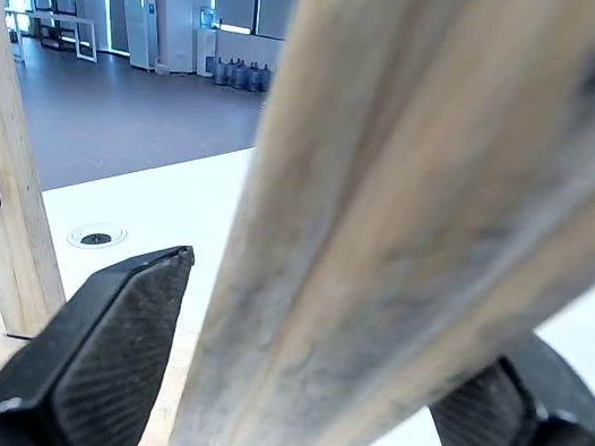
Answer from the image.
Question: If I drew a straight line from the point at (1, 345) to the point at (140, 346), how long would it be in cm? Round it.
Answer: Roughly 24 centimeters

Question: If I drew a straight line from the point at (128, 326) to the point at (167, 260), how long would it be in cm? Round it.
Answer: Roughly 2 centimeters

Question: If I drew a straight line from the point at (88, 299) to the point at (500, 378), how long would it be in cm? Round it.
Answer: Roughly 8 centimeters

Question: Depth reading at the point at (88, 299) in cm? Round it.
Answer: Roughly 6 centimeters

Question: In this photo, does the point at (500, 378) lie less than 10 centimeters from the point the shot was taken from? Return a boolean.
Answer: True

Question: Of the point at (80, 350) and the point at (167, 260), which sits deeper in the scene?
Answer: The point at (167, 260)

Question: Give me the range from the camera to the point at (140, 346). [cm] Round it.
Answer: Roughly 7 centimeters

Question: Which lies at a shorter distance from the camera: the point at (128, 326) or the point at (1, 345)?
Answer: The point at (128, 326)

